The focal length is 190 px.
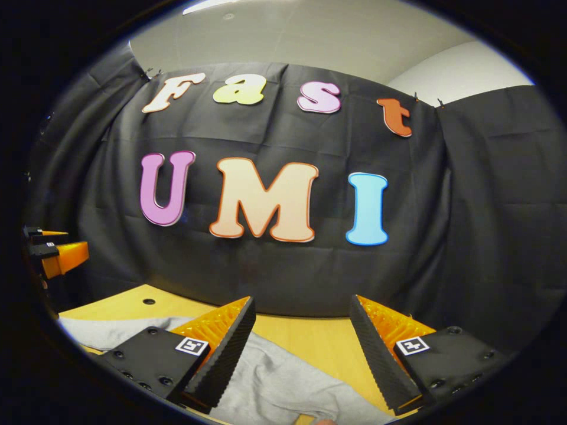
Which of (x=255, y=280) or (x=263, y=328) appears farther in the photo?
(x=255, y=280)

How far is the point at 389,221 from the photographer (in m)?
0.667

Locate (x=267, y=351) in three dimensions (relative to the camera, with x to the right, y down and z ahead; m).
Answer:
(-0.056, 0.413, 0.371)

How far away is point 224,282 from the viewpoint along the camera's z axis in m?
0.627

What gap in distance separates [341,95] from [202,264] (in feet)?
3.528

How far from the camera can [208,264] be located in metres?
0.629

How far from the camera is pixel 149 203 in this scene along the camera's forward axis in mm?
604

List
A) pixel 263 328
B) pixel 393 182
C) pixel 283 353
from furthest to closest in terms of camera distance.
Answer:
pixel 393 182
pixel 263 328
pixel 283 353

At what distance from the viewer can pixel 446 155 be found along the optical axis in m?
0.711

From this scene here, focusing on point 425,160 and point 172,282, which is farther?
point 425,160

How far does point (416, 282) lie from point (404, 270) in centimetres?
11.0

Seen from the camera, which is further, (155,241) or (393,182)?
(393,182)

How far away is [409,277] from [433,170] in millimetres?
592

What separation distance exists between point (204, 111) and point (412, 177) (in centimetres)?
97.0

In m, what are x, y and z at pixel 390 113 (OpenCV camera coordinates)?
(0.548, -0.609, 0.759)

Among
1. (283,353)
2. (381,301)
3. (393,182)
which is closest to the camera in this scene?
(283,353)

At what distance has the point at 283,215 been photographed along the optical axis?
2.146ft

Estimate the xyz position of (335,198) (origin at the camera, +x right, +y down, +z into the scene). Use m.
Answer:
(0.189, -0.061, 0.675)

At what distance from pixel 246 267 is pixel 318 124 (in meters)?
0.705

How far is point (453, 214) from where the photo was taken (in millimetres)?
623

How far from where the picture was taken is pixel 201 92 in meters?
0.629

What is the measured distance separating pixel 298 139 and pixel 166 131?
54.6 centimetres

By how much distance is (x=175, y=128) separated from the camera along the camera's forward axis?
1.969 feet
